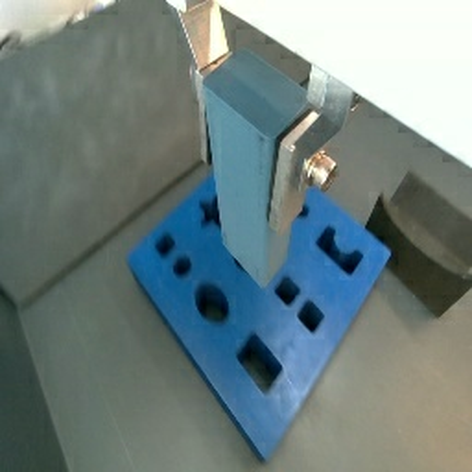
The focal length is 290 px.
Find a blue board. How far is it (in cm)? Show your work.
Location: (260, 353)
Edge pixels: (194, 360), (341, 213)
Span in pixels = √((341 − 194)² + (360 − 213)²) = 208 px
True span ≈ 22.4 cm
Depth = focal length × true span ÷ span in pixels = 290 × 22.4 ÷ 208 = 31.2 cm
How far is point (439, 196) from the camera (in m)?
0.390
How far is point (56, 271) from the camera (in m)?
0.388
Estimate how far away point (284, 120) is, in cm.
11.2
